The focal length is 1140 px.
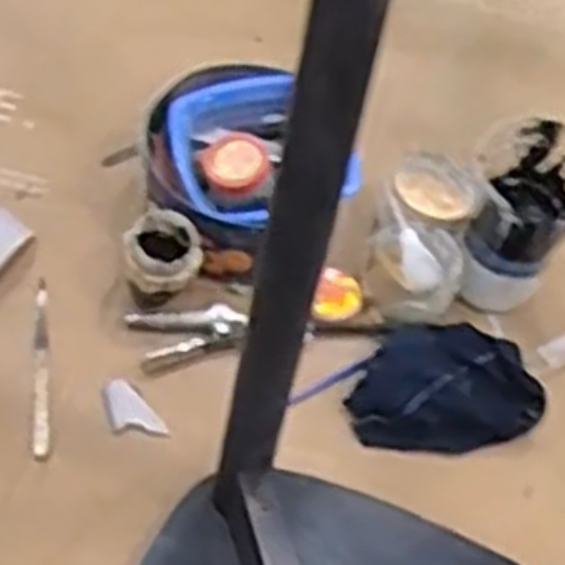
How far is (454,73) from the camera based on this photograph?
1.131 meters

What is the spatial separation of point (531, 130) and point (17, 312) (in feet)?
1.486

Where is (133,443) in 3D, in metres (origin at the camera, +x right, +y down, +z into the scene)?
(-0.119, 0.129, 0.899)

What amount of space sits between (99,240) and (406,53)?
347 mm

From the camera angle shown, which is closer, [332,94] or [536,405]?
[332,94]

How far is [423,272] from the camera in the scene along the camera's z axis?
1.011m

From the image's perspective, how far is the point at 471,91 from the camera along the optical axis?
1.134 m

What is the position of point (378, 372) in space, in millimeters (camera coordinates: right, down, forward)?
(78, 74, 939)

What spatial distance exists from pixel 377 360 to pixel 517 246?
0.149 meters

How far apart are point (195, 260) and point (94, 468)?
0.622 ft

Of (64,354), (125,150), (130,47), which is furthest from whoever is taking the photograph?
(130,47)

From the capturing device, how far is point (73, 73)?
1.171 m

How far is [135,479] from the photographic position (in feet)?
2.877

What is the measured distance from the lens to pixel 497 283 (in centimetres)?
101.8

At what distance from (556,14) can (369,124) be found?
9.36 inches

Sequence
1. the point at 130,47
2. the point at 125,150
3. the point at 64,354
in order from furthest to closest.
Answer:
1. the point at 130,47
2. the point at 125,150
3. the point at 64,354

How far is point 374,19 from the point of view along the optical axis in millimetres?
571

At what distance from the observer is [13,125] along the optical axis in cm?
108.3

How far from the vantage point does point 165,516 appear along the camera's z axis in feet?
2.790

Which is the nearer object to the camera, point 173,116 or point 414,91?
point 173,116

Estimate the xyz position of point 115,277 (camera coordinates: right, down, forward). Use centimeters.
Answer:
(-14.7, -0.5, 99.3)

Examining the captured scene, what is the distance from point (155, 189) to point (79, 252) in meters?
0.087

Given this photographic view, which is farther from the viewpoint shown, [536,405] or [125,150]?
[125,150]
